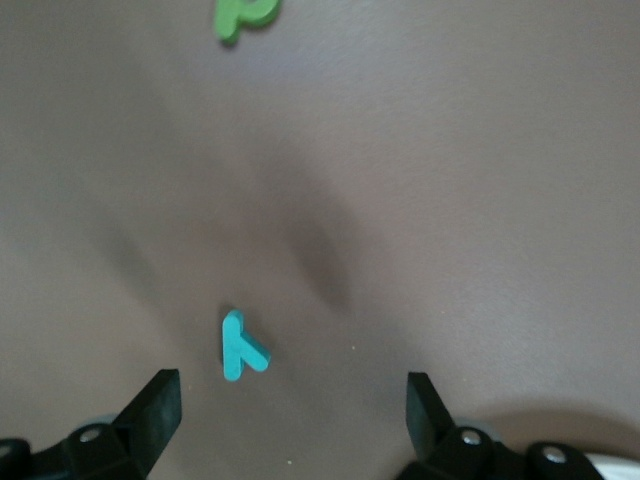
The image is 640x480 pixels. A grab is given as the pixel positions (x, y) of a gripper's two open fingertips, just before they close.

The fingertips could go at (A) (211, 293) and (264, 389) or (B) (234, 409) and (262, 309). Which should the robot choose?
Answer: A

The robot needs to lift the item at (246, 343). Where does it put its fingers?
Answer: [[218, 278], [257, 402]]

